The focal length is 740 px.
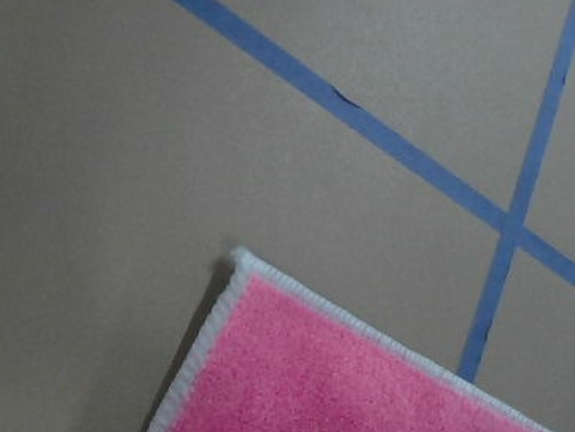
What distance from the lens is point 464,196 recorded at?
31.0cm

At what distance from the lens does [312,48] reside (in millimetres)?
286

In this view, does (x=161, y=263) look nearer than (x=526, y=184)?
Yes

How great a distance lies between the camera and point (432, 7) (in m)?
0.318

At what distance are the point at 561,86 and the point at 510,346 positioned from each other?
127 mm

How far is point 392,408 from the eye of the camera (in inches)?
10.78

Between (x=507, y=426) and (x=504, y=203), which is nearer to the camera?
(x=507, y=426)

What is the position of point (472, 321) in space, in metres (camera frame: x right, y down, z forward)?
(0.076, 0.043, 0.301)

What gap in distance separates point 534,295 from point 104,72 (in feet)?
0.657

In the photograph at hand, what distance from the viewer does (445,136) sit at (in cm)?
31.0

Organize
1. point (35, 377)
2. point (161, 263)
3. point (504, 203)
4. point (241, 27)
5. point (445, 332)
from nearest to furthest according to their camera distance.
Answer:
point (35, 377) < point (161, 263) < point (241, 27) < point (445, 332) < point (504, 203)

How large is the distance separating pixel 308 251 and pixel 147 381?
75 mm

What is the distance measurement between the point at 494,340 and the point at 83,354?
0.550 feet

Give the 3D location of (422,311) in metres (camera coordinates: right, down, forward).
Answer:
(0.054, 0.038, 0.290)

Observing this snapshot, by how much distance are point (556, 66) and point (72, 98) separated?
8.87 inches

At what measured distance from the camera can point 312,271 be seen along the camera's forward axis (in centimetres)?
27.1

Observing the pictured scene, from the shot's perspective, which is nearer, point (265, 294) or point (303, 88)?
point (265, 294)

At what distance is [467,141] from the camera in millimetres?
316

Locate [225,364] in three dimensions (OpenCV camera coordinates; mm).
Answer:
(-21, 50, 249)

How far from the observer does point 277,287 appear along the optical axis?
0.262 m

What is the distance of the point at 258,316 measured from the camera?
0.844 feet

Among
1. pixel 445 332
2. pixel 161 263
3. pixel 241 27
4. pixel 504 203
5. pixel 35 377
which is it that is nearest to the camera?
pixel 35 377

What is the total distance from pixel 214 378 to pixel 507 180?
0.159 metres
